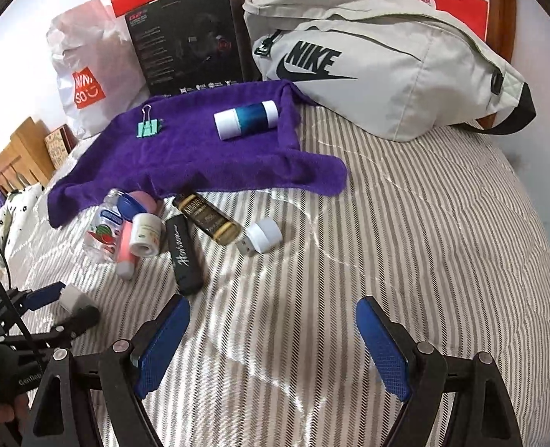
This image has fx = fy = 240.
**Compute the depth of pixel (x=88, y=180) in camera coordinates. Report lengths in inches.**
10.9 inches.

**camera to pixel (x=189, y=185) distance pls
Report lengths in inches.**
8.7 inches.

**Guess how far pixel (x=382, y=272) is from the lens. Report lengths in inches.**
6.5 inches.

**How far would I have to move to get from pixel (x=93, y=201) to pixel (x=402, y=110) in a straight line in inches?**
15.7 inches.

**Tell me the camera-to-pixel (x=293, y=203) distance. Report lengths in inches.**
8.4 inches.

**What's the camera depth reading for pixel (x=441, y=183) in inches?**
8.5 inches.

